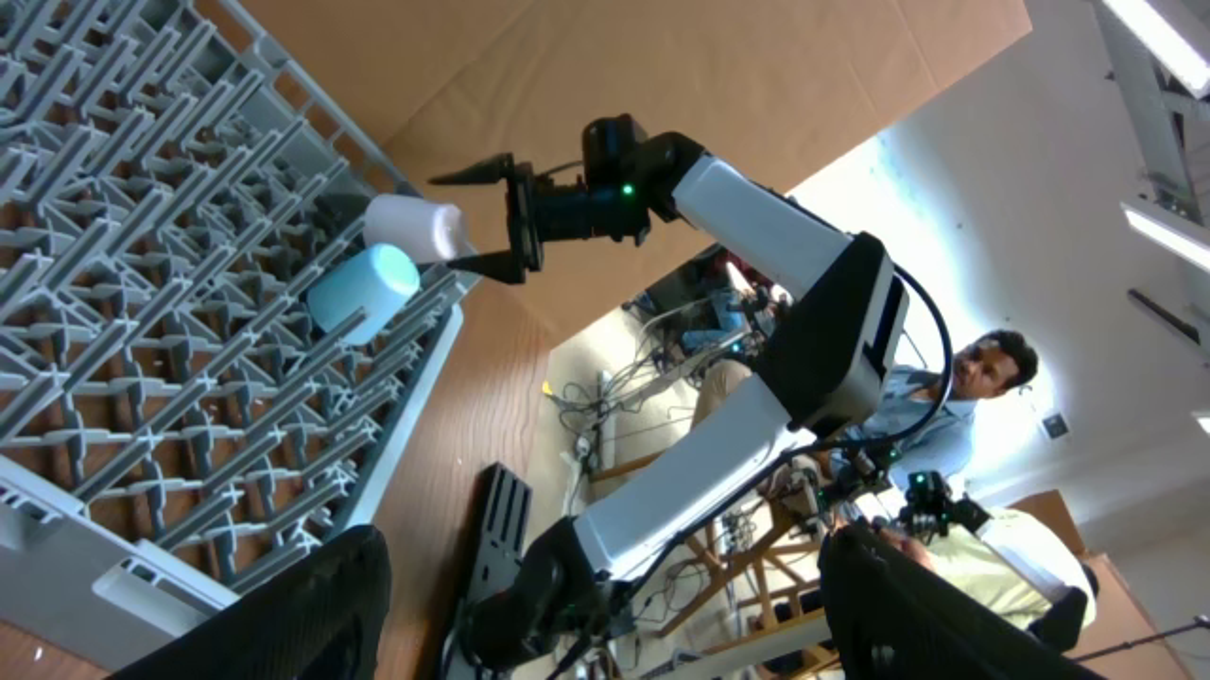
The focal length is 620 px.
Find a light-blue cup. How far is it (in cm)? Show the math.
Location: (371, 282)
Opposite edges: (325, 329), (402, 252)
Apparent size = sqrt((402 - 325)^2 + (329 - 252)^2) = 109 px
Actual size ≈ 10.1 cm
Depth = focal length * actual size / apparent size = 620 * 10.1 / 109 = 57.4 cm
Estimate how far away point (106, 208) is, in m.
0.456
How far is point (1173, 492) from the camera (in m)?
3.917
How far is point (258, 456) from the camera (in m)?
0.447
